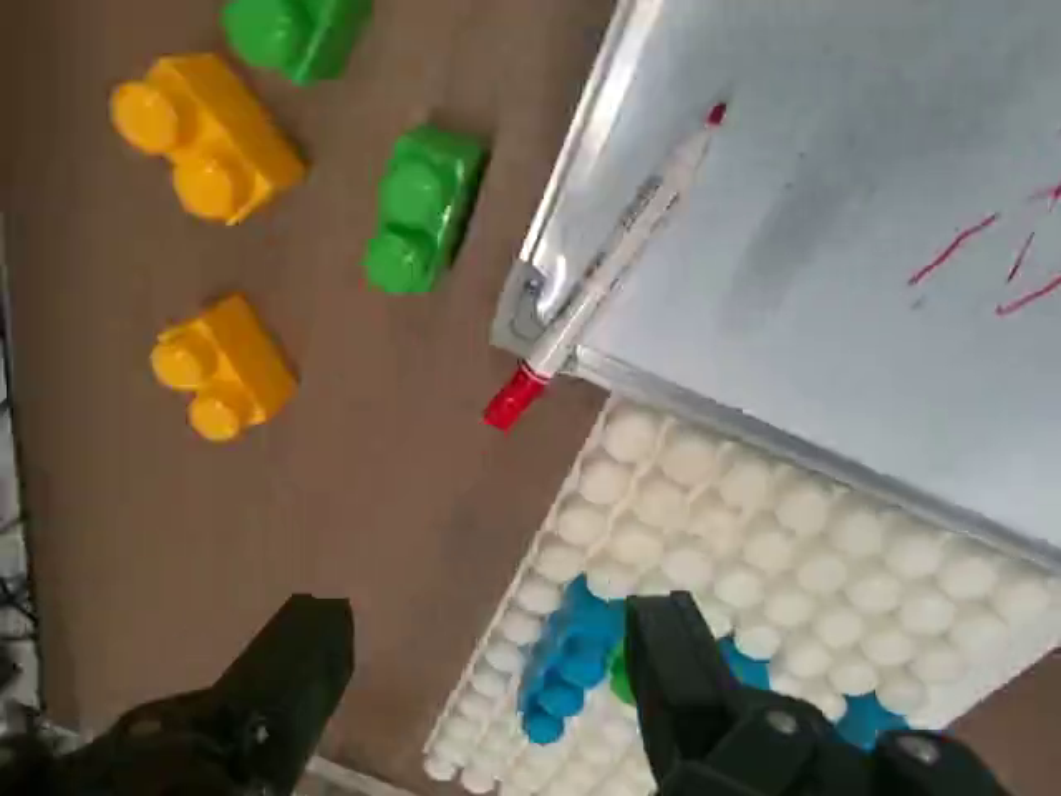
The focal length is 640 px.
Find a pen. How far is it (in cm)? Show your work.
Position in the image: (660, 191)
Opposite edges: (496, 427), (722, 103)
Size in pixels = √((722 − 496)² + (427 − 103)²) = 395 px
True size ≈ 17.1 cm
Depth = focal length × true size / size in pixels = 640 × 17.1 / 395 = 27.7 cm
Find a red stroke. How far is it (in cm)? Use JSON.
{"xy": [978, 228], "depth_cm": 25.1}
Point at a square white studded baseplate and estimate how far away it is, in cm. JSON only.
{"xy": [859, 597], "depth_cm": 34.0}
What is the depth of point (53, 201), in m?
0.338
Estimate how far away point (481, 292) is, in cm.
32.4
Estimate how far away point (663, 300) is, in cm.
28.5
